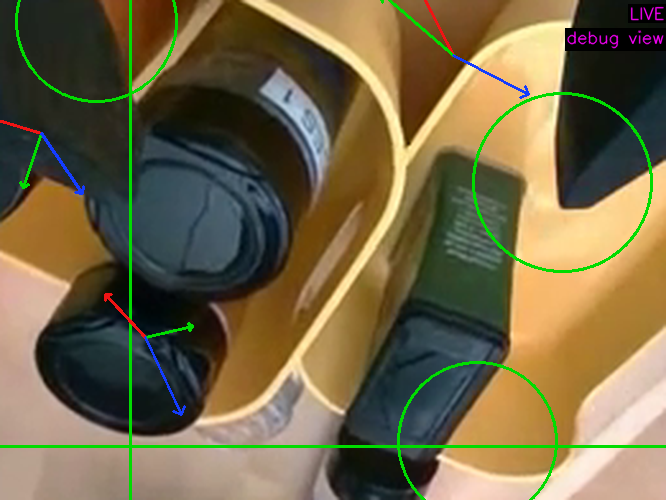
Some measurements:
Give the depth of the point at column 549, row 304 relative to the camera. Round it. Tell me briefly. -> About 30 centimetres from the camera.
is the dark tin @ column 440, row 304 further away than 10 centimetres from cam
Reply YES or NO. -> YES.
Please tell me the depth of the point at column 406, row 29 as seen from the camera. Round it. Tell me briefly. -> The camera is 26 centimetres from the point at column 406, row 29.
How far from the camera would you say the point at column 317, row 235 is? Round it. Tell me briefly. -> Maybe 26 centimetres.
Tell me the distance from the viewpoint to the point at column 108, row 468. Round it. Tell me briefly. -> It's about 43 centimetres away.
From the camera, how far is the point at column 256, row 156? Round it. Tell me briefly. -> Somewhere near 17 centimetres.
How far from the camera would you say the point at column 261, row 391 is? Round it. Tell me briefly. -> I'd estimate 25 centimetres.
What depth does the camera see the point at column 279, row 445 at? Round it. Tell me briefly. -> Roughly 39 centimetres from the viewpoint.
